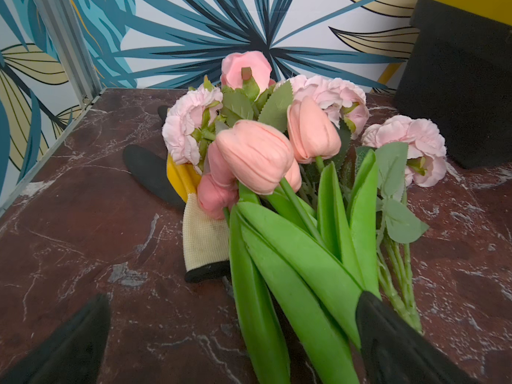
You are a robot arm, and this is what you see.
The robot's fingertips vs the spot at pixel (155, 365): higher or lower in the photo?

Higher

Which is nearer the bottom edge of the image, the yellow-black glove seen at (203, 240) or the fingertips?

The fingertips

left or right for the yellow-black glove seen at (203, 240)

Left

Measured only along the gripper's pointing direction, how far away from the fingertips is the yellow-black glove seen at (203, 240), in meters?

0.088 meters

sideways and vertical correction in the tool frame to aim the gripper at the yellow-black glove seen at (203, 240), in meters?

Left: 0.022 meters, then down: 0.054 meters

